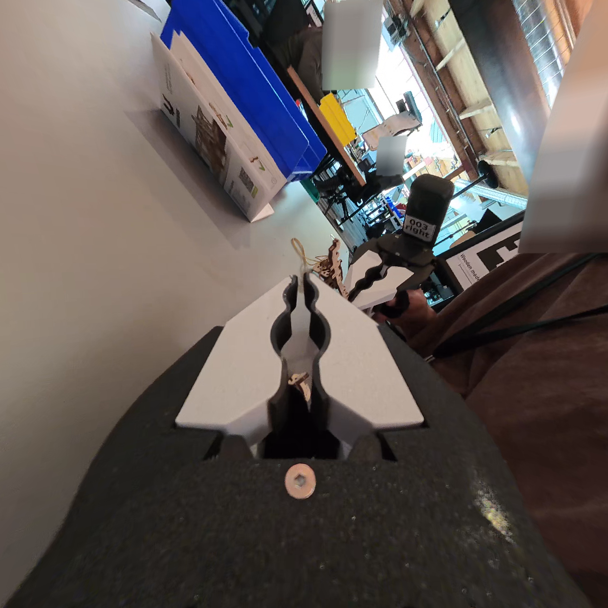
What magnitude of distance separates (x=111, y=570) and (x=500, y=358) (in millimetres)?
374

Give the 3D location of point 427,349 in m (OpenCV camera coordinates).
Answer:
(0.197, 0.073, 0.409)

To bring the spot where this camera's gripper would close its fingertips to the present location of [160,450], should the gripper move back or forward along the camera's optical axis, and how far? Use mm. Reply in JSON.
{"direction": "back", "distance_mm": 95}

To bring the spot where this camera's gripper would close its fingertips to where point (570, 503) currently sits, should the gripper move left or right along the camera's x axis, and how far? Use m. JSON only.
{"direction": "right", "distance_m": 0.199}

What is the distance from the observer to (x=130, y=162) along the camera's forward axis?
0.726ft

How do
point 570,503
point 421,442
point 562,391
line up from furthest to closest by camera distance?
point 562,391 → point 570,503 → point 421,442

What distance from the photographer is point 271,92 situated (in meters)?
0.389

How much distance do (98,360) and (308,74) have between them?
6.566ft

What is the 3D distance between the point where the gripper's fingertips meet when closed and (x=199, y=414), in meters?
0.100

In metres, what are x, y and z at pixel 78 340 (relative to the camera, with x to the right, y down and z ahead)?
(-0.115, 0.019, 0.129)

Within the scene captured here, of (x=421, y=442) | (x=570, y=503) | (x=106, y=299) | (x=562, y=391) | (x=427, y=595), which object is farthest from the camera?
(x=562, y=391)

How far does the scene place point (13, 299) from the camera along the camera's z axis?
0.118 meters

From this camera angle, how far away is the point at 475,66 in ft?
14.608

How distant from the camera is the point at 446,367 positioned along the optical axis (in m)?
0.358

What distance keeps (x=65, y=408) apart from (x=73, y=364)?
0.020 metres

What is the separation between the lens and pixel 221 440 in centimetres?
6.1

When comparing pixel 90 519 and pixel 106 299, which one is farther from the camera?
pixel 106 299

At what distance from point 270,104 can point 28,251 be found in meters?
0.402

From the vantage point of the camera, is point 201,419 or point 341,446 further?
point 341,446

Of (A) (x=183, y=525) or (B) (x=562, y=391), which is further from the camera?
(B) (x=562, y=391)

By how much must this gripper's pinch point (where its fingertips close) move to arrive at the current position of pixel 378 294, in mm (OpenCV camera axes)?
(80, 4, 121)

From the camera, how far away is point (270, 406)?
0.225 ft

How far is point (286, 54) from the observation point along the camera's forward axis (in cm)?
155.1

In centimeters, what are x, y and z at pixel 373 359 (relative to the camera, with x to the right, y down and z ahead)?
(2.2, 1.8, 8.2)

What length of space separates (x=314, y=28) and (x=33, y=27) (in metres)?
2.006

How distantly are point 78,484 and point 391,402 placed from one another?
13.1 centimetres

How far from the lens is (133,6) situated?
1.291ft
